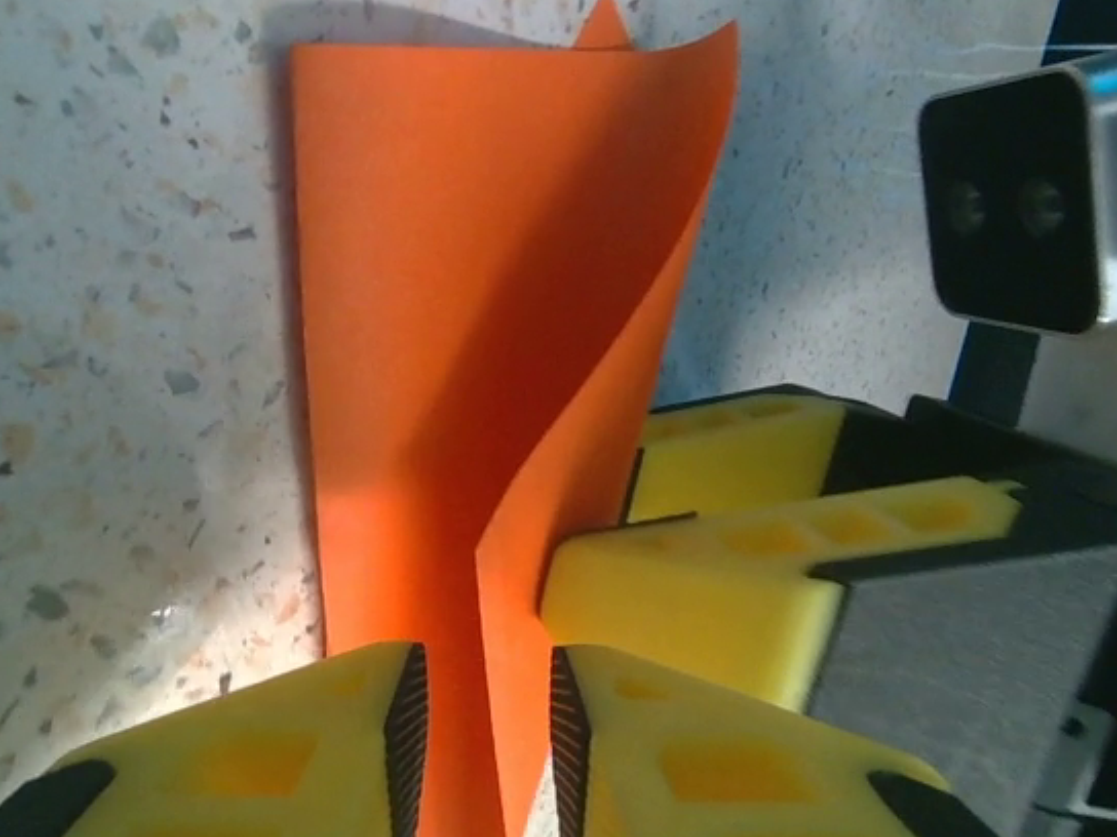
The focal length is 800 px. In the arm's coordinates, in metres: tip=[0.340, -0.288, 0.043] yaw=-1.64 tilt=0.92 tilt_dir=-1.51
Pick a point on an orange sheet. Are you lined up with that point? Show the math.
Orange sheet: at (481, 306)
Spot straight below the gripper: (325, 589)
Error right in the image ≈ 0.030 m
Error up in the image ≈ 0.034 m
Image right, in the arm's axes = (cos(yaw), sin(yaw)) = (cos(-1.64), sin(-1.64)) = (-0.069, -0.998)
Image up, in the arm's axes = (-sin(yaw), cos(yaw)) = (0.998, -0.069)
Move = error right × image right + error up × image up = 0.030 × (-0.069, -0.998) + 0.034 × (0.998, -0.069) = (0.032, -0.032) m
New position = tip + move = (0.340, -0.288) + (0.032, -0.032) = (0.372, -0.320) m
Distance to move = √(0.032² + (-0.032)²) = 0.045 m
Lined up (within 0.02 m)? 0.045 ≥ 0.02, so no
